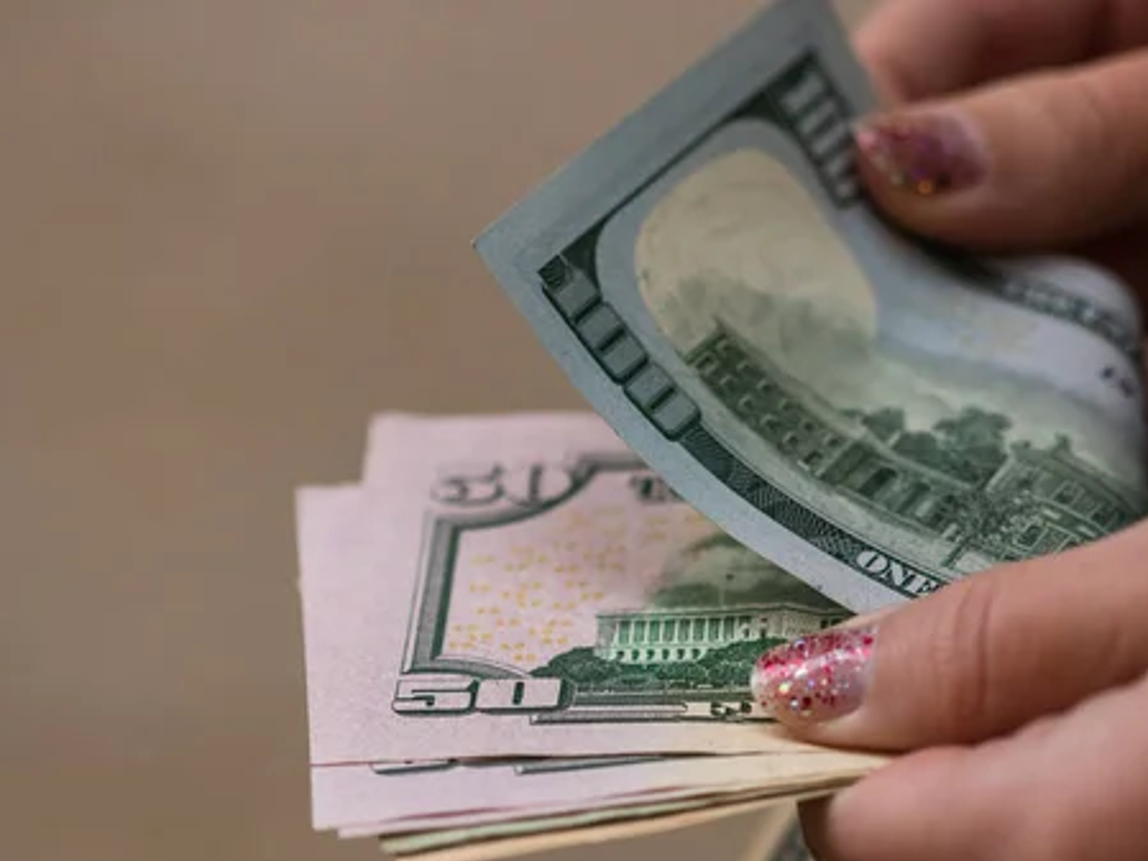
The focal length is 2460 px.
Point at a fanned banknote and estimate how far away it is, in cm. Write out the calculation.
Pixel: (535, 634)
Edge pixels: (305, 578), (883, 757)
Size in the image = √((883 − 305)² + (757 − 578)²) = 605 px
Physical size ≈ 8.3 cm
Depth = focal length × physical size / size in the image = 2460 × 8.3 / 605 = 33.7 cm
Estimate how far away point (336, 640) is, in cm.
33.9
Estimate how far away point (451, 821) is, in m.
0.293
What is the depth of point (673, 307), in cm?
35.8
